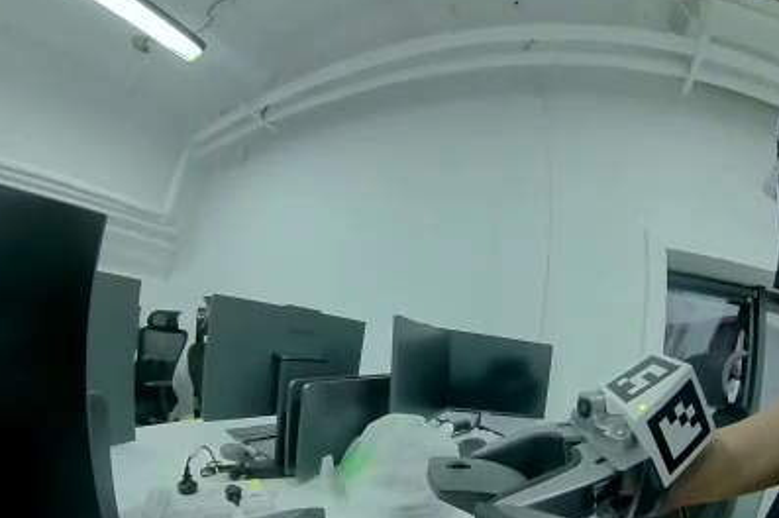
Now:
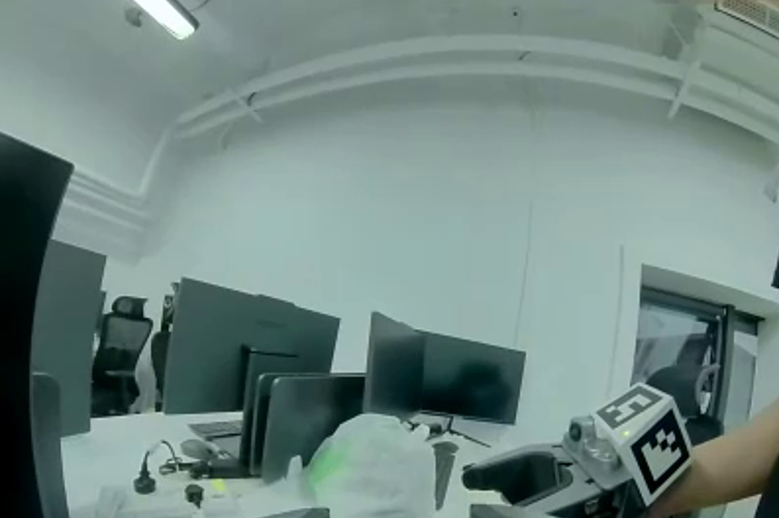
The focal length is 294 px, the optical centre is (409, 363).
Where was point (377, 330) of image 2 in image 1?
[400, 332]
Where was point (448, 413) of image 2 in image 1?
[476, 409]
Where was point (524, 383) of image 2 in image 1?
[552, 376]
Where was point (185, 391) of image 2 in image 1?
[222, 398]
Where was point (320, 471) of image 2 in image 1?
[350, 470]
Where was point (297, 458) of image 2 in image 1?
[328, 457]
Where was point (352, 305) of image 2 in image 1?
[377, 309]
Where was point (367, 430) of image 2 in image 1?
[393, 429]
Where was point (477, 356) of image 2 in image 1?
[504, 351]
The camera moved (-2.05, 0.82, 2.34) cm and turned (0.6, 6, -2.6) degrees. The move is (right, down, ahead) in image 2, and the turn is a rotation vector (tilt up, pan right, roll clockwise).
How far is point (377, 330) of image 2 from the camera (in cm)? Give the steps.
Match in image 1: (400, 332)
Lens distortion: small
Without the rotation = (400, 332) rotated by (-0.6, -6, 2.6) degrees = (370, 334)
Parallax in x = 370 - 377 = -7 px, too small to triangulate
Estimated depth: about 72.4 cm
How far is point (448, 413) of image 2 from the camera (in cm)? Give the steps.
Match in image 1: (476, 409)
Lens distortion: small
Without the rotation = (476, 409) rotated by (-0.6, -6, 2.6) degrees = (442, 414)
Parallax in x = 442 - 448 = -6 px, too small to triangulate
Estimated depth: about 133.5 cm
